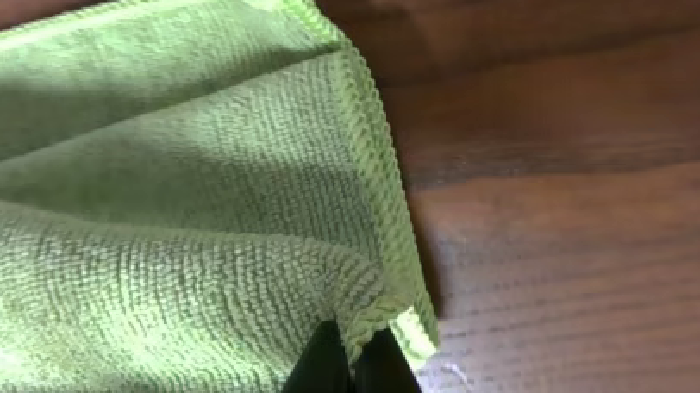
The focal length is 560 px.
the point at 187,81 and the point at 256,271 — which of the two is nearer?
the point at 256,271

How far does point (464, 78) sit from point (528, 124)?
19 mm

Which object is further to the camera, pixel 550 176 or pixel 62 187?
pixel 62 187

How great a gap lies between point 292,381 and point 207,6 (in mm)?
106

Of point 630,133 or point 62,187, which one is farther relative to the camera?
point 62,187

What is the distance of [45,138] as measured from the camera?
0.532 feet

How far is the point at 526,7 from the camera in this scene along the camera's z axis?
13.0 cm

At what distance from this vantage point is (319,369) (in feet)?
0.246

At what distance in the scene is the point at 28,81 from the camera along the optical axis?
0.159 m

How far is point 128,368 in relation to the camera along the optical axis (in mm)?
143

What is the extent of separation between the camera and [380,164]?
0.138 m

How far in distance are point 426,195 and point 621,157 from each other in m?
0.047

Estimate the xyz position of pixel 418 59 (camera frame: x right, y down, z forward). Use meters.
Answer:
(0.017, -0.034, 0.137)

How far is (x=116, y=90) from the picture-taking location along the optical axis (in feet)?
0.508

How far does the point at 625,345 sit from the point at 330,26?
0.350 feet

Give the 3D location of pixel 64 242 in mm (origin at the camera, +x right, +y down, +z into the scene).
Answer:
(-71, 11, 140)

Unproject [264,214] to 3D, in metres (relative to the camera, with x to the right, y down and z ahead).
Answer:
(-0.022, 0.005, 0.145)

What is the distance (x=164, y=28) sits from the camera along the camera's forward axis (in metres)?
0.147

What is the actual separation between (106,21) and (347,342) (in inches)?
4.56

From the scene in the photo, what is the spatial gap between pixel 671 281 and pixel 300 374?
10.3cm

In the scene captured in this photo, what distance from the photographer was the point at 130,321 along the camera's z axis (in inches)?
5.33
